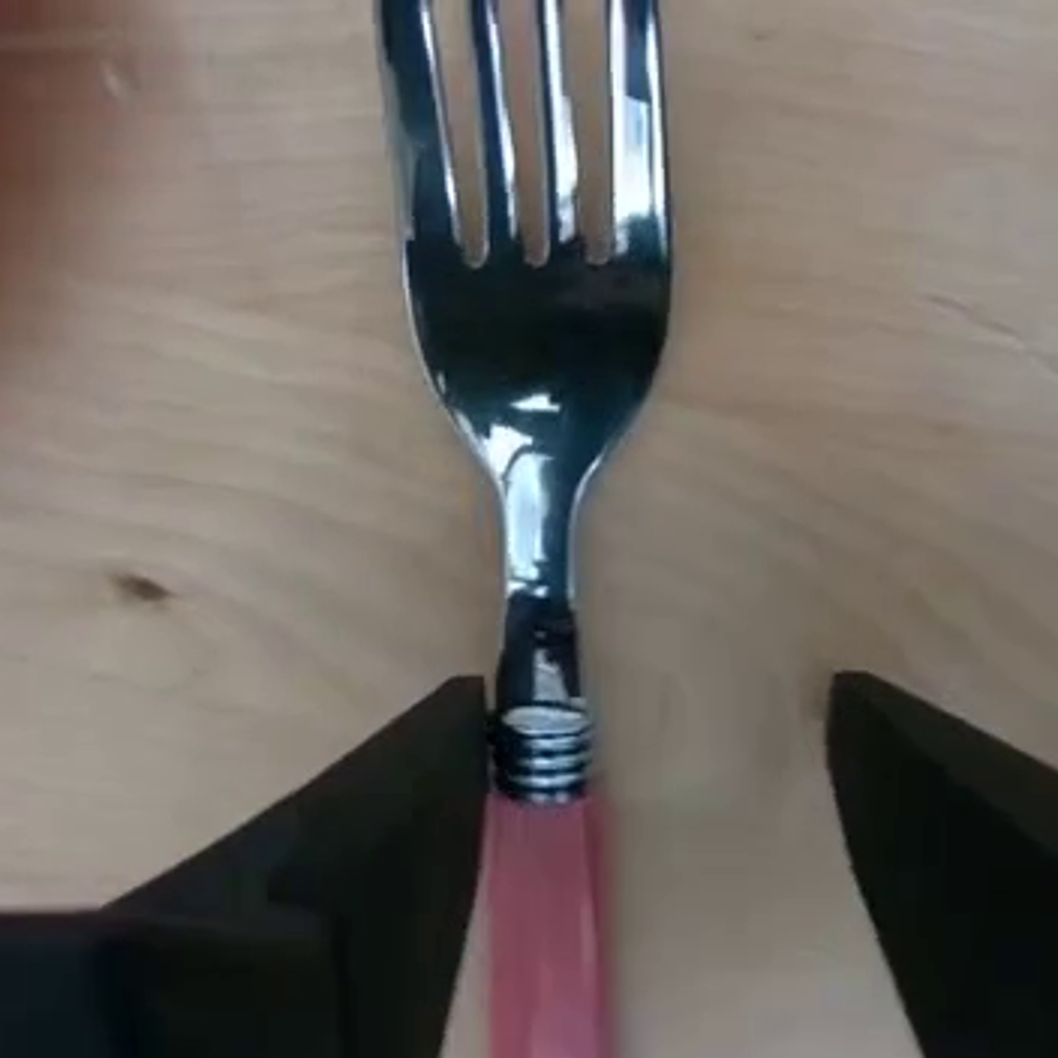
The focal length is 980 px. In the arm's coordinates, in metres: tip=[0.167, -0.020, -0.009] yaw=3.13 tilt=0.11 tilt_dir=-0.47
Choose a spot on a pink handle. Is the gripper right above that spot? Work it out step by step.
Pink handle: pixel (548, 933)
Spot straight below the gripper: (653, 703)
Offset right in the image ≈ -0.012 m
Offset up in the image ≈ -0.028 m
Image right, in the arm's axes = (cos(yaw), sin(yaw)) = (cos(3.13), sin(3.13)) = (-1.000, 0.012)
Image up, in the arm's axes = (-sin(yaw), cos(yaw)) = (-0.012, -1.000)
Move = offset right × image right + offset up × image up = -0.012 × (-1.000, 0.012) + (-0.028) × (-0.012, -1.000) = (0.012, 0.028) m
Target = tip + move = (0.167, -0.020) + (0.012, 0.028) = (0.179, 0.008) m
Length of the move = √(0.012² + 0.028²) = 0.030 m
Lined up (within 0.02 m)? 0.030 ≥ 0.02, so no
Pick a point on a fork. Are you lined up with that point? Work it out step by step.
Fork: pixel (539, 359)
Spot straight below the gripper: (653, 703)
Offset right in the image ≈ -0.012 m
Offset up in the image ≈ 0.040 m
Image right, in the arm's axes = (cos(yaw), sin(yaw)) = (cos(3.13), sin(3.13)) = (-1.000, 0.012)
Image up, in the arm's axes = (-sin(yaw), cos(yaw)) = (-0.012, -1.000)
Move = offset right × image right + offset up × image up = -0.012 × (-1.000, 0.012) + 0.040 × (-0.012, -1.000) = (0.012, -0.040) m
Target = tip + move = (0.167, -0.020) + (0.012, -0.040) = (0.179, -0.060) m
Length of the move = √(0.012² + (-0.040)²) = 0.042 m
Lined up (within 0.02 m)? 0.042 ≥ 0.02, so no
